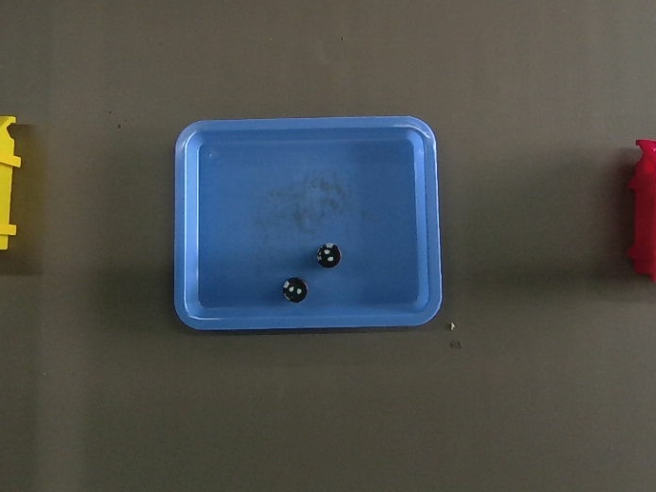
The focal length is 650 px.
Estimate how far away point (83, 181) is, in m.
0.854
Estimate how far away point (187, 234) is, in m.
0.827
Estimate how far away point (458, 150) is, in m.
0.862
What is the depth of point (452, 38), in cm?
88.0
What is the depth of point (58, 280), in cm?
84.0
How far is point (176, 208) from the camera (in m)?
0.825
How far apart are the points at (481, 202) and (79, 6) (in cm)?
59.8
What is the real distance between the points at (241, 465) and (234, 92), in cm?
47.8
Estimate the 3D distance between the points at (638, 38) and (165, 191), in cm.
66.4
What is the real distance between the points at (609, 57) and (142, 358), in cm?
73.2
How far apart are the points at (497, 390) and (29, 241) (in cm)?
63.0
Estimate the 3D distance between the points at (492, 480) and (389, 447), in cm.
13.3
